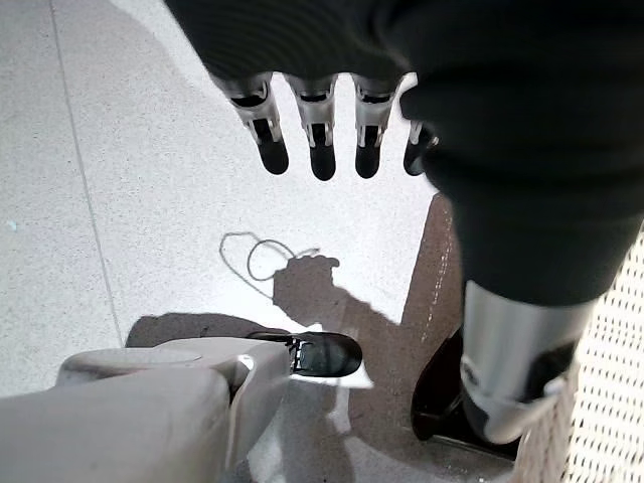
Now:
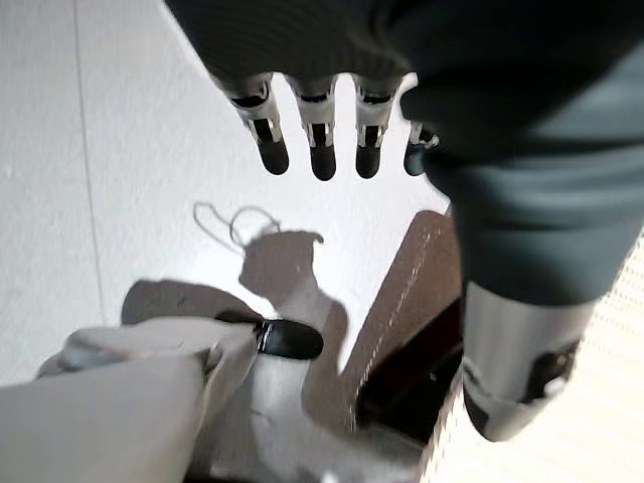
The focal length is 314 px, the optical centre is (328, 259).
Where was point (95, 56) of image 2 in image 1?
[85, 102]
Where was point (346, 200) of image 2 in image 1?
[357, 197]
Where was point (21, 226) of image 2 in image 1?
[31, 279]
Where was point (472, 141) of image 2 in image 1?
on the gripper
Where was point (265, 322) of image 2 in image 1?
[295, 338]
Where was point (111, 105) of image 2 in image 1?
[107, 145]
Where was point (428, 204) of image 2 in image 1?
hidden
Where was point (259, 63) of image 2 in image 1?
on the gripper
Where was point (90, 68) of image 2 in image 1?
[82, 114]
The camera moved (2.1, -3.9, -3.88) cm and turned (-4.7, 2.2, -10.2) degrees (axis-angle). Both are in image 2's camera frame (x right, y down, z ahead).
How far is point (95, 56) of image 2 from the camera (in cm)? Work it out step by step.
Match in image 1: (85, 102)
Lens distortion: small
Corrected for the turn = (85, 102) rotated by (4.7, -2.2, 10.2) degrees = (89, 17)
Parallax in y = 17 - 56 = -39 px
Pixels from centre = 17 - 259 = -242 px
Depth = (focal length * move down - pixels from centre * move ahead) / parallax = (314 * (-3.9) - (-242) * (-3.88)) / (-39) = (-1224.6 - 938.96) / (-39) = -2163.56 / (-39) = 55.5 cm
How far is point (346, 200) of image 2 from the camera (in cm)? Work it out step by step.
Match in image 1: (357, 197)
Lens distortion: small
Corrected for the turn = (357, 197) rotated by (4.7, -2.2, 10.2) degrees = (358, 175)
Parallax in y = 175 - 200 = -25 px
Pixels from centre = 175 - 259 = -84 px
Depth = (focal length * move down - pixels from centre * move ahead) / parallax = (314 * (-3.9) - (-84) * (-3.88)) / (-25) = (-1224.6 - 325.92) / (-25) = -1550.52 / (-25) = 62.0 cm
